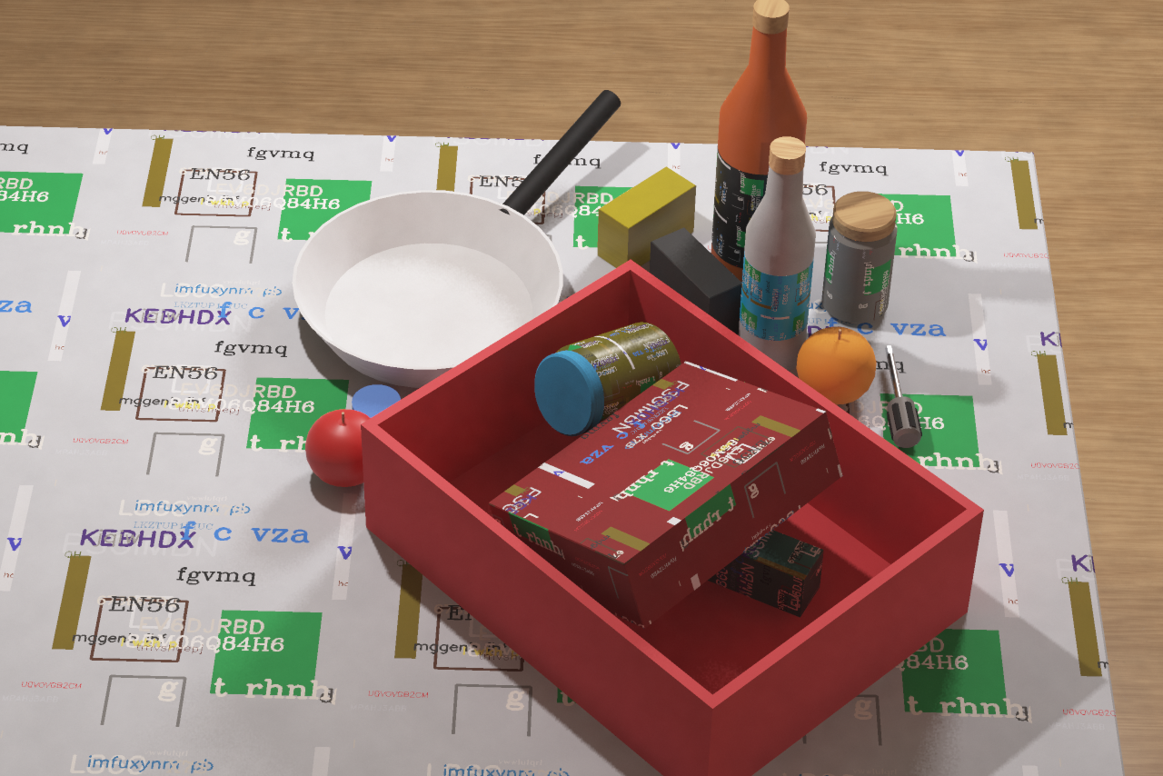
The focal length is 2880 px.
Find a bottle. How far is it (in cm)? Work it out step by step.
Location: (779, 260)
Edges: (744, 250), (814, 256)
Apparent size = sqrt((814 - 744)**2 + (256 - 250)**2) = 70 px
Physical size ~ 6.0 cm
Distance = focal length * physical size / apparent size = 2880 * 6.0 / 70 = 246.9 cm
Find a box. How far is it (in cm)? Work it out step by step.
Location: (670, 489)
Edges: (559, 571), (785, 397)
Apparent size = sqrt((785 - 559)**2 + (571 - 397)**2) = 285 px
Physical size ~ 23.0 cm
Distance = focal length * physical size / apparent size = 2880 * 23.0 / 285 = 232.4 cm
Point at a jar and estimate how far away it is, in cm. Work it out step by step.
Location: (859, 257)
Edges: (853, 323), (866, 192)
Apparent size = sqrt((866 - 853)**2 + (323 - 192)**2) = 132 px
Physical size ~ 12.0 cm
Distance = focal length * physical size / apparent size = 2880 * 12.0 / 132 = 261.8 cm
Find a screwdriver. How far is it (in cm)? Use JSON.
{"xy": [901, 411], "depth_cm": 246.9}
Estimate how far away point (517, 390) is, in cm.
242.7
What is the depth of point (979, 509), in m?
2.253
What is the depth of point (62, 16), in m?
4.225
